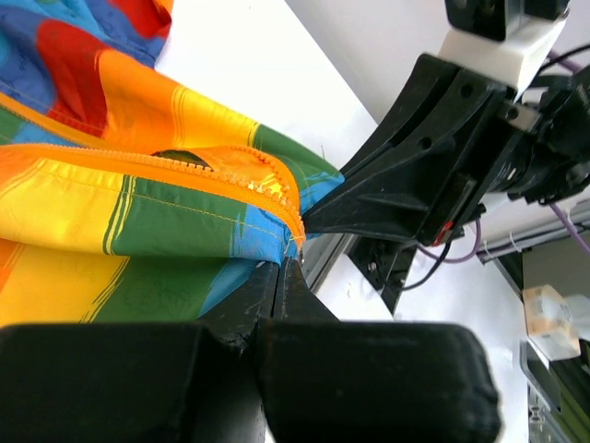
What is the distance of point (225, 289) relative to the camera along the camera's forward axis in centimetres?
13.1

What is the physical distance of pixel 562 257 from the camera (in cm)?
326.3

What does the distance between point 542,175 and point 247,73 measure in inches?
15.78

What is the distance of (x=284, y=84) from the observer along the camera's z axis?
1.863ft

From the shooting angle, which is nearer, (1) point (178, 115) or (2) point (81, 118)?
(1) point (178, 115)

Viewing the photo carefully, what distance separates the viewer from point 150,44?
1.368ft

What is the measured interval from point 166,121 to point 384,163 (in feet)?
0.483

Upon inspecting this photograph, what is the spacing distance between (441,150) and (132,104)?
20.2 centimetres

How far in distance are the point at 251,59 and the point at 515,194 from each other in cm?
41.8

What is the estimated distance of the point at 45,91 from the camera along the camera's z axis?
275mm

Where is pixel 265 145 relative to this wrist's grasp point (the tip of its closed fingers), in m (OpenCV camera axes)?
(-0.012, -0.064, 0.065)

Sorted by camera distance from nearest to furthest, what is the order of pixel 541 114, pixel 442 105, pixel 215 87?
pixel 442 105 → pixel 541 114 → pixel 215 87

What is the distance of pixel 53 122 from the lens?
0.273 metres

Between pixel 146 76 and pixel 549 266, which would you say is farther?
pixel 549 266

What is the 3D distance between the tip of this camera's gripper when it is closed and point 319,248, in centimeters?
32.7

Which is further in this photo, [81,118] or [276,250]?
[81,118]

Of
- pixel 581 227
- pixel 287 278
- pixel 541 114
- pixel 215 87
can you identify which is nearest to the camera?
pixel 287 278

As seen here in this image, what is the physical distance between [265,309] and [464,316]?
2.183ft

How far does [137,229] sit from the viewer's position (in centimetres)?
13.0

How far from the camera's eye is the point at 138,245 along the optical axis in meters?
0.129

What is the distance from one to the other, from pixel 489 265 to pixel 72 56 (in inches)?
33.93

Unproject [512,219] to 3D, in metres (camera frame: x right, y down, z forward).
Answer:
(0.455, -0.012, 0.754)

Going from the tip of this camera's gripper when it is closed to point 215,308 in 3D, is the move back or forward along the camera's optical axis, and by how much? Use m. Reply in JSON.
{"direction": "back", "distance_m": 0.059}

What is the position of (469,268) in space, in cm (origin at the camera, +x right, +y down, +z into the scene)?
(36.6, 9.0, 75.5)

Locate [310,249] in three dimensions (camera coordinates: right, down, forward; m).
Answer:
(0.019, 0.031, 0.462)

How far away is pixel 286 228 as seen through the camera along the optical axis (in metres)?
0.141

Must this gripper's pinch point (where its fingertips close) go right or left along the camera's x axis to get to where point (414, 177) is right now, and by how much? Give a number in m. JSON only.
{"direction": "right", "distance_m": 0.075}
